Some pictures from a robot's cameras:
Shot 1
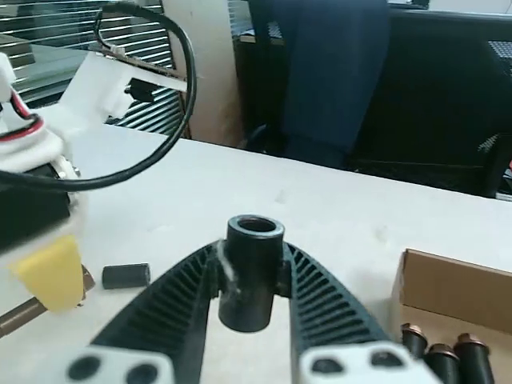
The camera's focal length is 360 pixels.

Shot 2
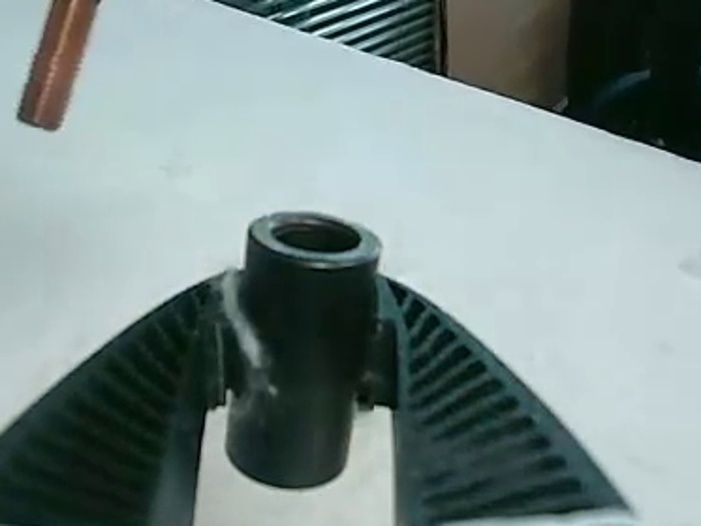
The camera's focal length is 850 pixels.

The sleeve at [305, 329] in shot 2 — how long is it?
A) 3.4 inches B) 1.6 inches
B
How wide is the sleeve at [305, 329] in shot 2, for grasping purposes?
0.8 inches
